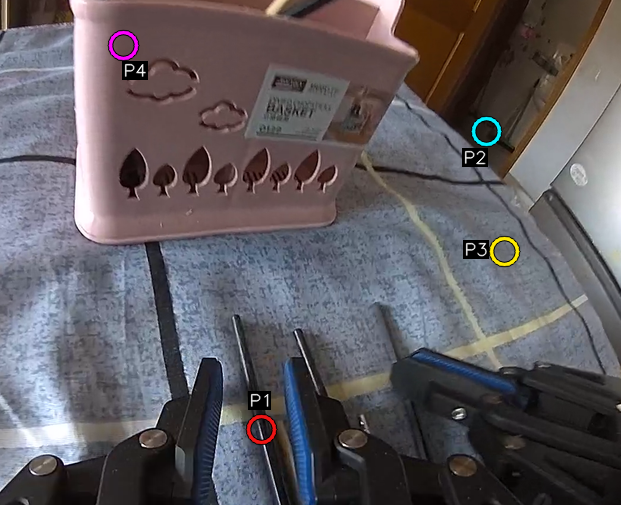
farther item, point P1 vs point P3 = point P3
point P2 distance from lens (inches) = 126.1
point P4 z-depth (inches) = 3.6
